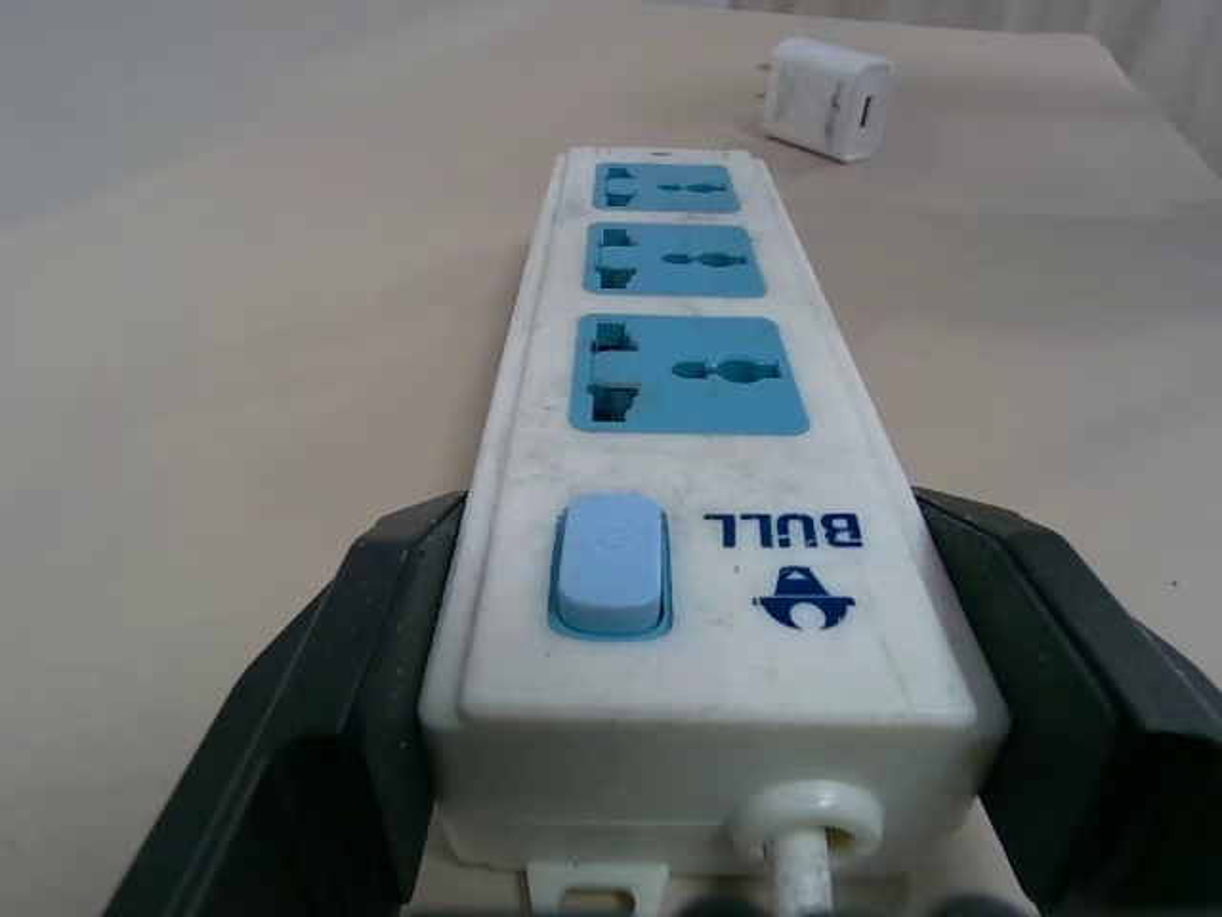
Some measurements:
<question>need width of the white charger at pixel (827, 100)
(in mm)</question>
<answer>Approximately 46mm.</answer>
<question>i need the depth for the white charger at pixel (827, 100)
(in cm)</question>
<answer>Approximately 27.4cm.</answer>
